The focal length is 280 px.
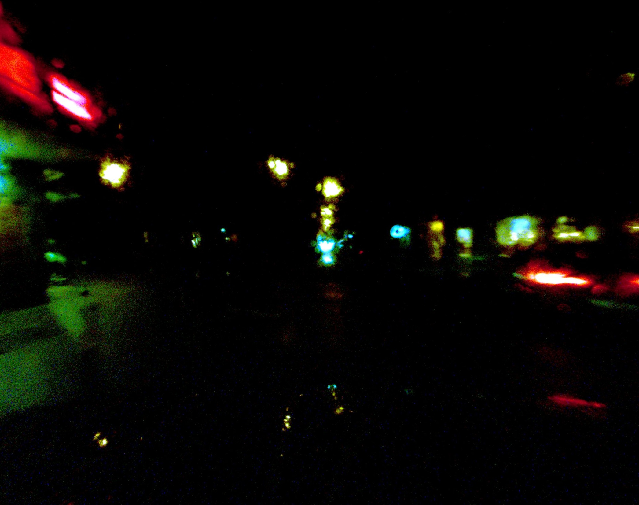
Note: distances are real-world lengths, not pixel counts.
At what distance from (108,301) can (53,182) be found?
13.2ft

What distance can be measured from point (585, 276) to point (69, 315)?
9960 mm

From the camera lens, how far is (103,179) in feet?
139

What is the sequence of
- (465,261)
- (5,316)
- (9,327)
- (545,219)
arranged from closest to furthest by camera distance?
(9,327), (5,316), (545,219), (465,261)

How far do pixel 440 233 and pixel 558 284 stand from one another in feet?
63.5

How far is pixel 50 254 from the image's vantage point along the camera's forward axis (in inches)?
246

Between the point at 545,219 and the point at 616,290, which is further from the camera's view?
the point at 545,219

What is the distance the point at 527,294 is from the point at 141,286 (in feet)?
40.1

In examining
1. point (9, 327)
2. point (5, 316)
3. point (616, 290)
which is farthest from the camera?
point (5, 316)

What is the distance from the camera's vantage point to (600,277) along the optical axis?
15.1ft

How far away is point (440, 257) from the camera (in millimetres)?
23345

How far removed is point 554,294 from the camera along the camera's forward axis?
4982 millimetres

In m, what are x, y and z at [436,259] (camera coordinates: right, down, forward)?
(10.20, 0.48, 25.90)

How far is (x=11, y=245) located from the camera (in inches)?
220

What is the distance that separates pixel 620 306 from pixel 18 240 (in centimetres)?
1127

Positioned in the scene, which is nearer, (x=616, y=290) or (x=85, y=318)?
(x=616, y=290)

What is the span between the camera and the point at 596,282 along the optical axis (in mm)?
4600

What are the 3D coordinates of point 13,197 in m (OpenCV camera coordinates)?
(-6.85, -1.23, 5.60)

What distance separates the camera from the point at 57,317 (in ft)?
19.2

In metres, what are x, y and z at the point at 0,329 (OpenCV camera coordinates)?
(-6.23, 1.48, 4.95)

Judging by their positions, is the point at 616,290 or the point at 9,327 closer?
the point at 616,290

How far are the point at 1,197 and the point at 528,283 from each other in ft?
36.0

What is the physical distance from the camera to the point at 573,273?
16.1 ft
